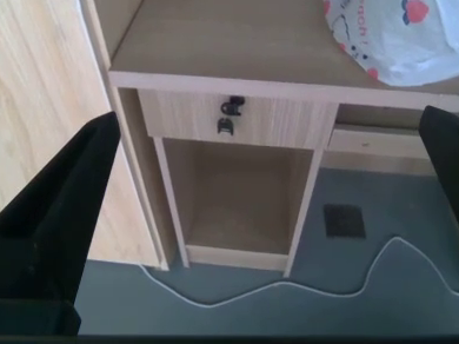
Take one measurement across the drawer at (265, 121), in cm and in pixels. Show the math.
Actual size ≈ 28.3 cm
Edges: (143, 112), (332, 127)
Apparent size = √((332 − 143)² + (127 − 112)²) = 190 px
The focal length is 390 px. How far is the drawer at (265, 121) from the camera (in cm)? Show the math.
Distance from the camera = focal length × actual size ÷ apparent size = 390 × 28.3 ÷ 190 = 58.1 cm
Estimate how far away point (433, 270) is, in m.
1.024
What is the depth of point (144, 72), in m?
0.517
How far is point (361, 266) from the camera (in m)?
1.028
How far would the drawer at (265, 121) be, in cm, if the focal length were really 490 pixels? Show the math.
Distance from the camera = focal length × actual size ÷ apparent size = 490 × 28.3 ÷ 190 = 73.0 cm
